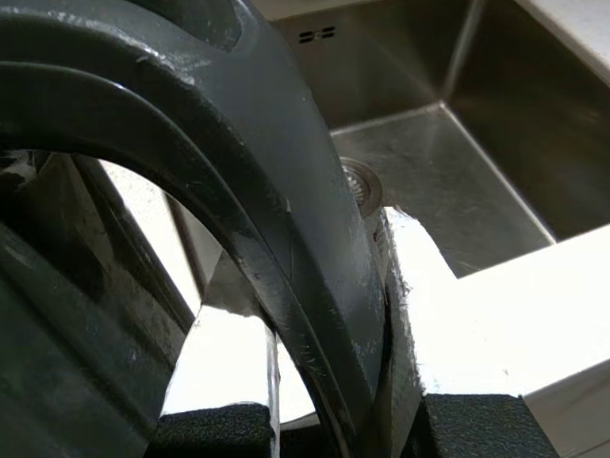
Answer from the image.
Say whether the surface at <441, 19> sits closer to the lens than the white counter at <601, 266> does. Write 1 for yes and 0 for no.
0

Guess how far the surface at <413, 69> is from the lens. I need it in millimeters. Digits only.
809

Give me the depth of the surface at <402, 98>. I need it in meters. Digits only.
0.845

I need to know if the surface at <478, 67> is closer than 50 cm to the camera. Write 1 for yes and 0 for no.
0

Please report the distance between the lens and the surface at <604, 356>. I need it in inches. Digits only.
15.4

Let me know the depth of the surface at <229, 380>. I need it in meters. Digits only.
0.078

